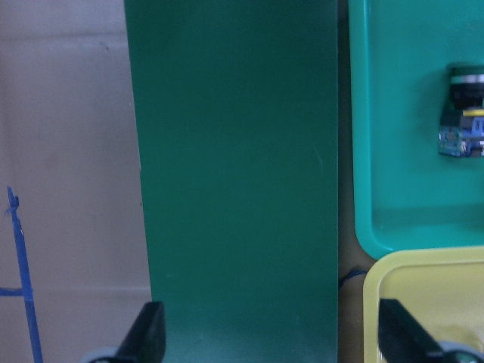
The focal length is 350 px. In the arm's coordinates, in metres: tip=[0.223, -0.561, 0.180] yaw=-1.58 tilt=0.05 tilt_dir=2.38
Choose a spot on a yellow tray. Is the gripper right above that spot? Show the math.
Yellow tray: at (437, 283)
Where the gripper would land: (264, 239)
Gap right in the picture ≈ 0.168 m
Gap up in the picture ≈ -0.068 m
Picture right, in the arm's axes = (cos(yaw), sin(yaw)) = (cos(-1.58), sin(-1.58)) = (-0.009, -1.000)
Picture up, in the arm's axes = (-sin(yaw), cos(yaw)) = (1.000, -0.009)
Move = gap right · picture right + gap up · picture up = 0.168 · (-0.009, -1.000) + (-0.068) · (1.000, -0.009) = (-0.070, -0.167) m
New position = tip + move = (0.223, -0.561) + (-0.070, -0.167) = (0.153, -0.728) m
Distance to move = √((-0.070)² + (-0.167)²) = 0.181 m
Lined up (within 0.02 m)? 0.181 ≥ 0.02, so no
